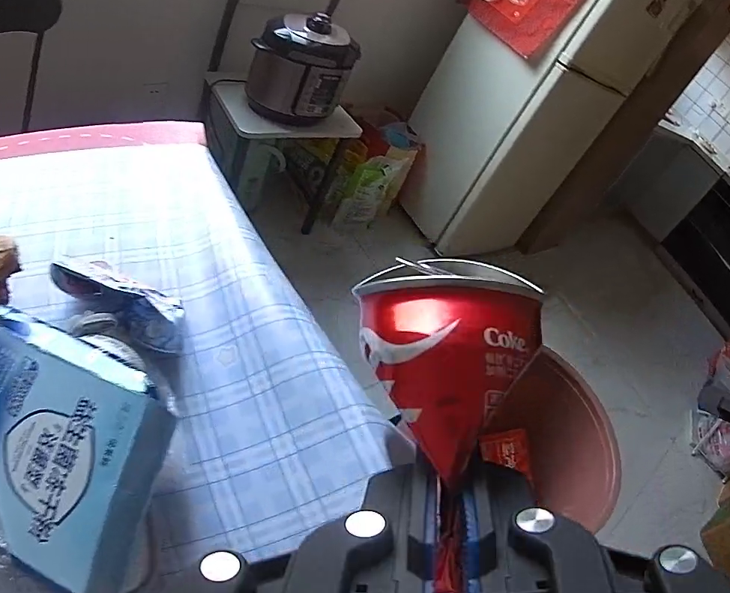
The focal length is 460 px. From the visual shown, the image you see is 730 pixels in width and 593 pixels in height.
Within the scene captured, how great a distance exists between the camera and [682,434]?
1.621 m

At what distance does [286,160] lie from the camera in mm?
1648

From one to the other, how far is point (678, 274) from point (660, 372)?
119.5 centimetres

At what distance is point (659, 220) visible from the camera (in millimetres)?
2693

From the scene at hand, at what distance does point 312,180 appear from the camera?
1.559m

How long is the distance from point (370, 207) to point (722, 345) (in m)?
2.464

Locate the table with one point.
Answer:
[264, 364]

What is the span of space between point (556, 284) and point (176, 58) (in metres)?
1.791

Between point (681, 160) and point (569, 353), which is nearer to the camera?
point (569, 353)

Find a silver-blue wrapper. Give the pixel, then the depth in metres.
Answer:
(120, 305), 0.276 metres

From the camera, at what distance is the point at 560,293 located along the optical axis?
6.367 ft

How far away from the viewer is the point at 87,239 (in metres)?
0.369

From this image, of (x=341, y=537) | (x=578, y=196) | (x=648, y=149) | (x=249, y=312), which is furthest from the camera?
(x=648, y=149)

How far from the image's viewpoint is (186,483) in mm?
273

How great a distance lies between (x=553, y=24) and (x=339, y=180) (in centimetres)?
88.0

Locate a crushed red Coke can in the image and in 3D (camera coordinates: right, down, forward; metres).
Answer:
[453, 356], at (0.018, 0.012, 0.094)

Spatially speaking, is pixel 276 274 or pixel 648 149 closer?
pixel 276 274

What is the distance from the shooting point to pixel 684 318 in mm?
2326

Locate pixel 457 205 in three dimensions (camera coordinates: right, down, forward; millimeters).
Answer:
(325, -327, 1611)

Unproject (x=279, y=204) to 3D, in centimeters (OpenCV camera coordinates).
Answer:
(-31.7, -33.3, 164.2)

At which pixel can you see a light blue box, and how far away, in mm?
(67, 453), 190 mm
